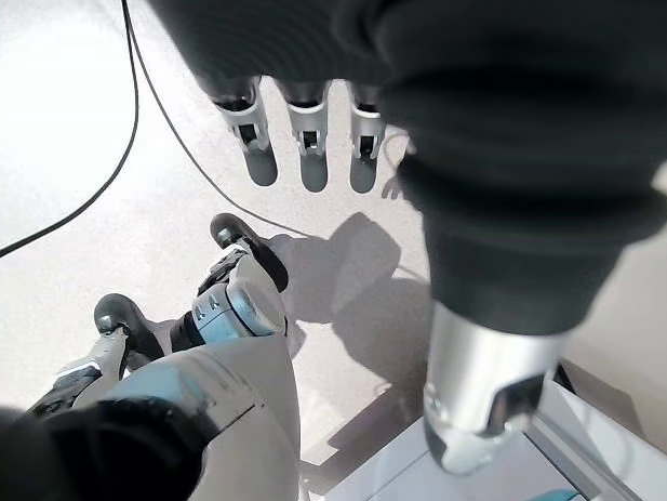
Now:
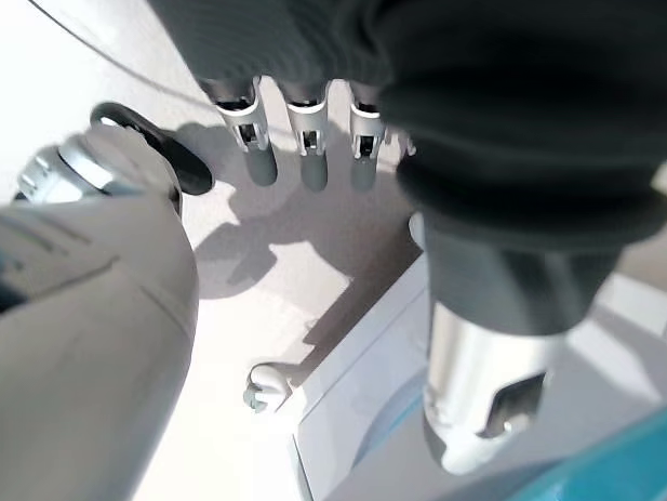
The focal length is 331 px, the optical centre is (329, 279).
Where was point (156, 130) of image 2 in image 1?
[256, 239]
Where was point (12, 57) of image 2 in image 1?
[163, 170]
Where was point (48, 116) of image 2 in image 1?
[174, 214]
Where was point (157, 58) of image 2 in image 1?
[271, 186]
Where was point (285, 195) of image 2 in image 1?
[344, 302]
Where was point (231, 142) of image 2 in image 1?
[310, 253]
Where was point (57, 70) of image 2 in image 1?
[193, 184]
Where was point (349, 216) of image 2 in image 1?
[397, 330]
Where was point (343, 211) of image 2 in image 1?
[392, 324]
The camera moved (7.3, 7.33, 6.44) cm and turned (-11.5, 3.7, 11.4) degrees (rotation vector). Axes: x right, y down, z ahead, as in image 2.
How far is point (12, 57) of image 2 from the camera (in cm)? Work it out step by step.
In image 1: (163, 170)
Lens distortion: too large to triangulate
Depth ≈ 49.9 cm
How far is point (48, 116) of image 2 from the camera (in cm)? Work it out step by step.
In image 1: (174, 214)
Lens distortion: too large to triangulate
Depth ≈ 54.0 cm
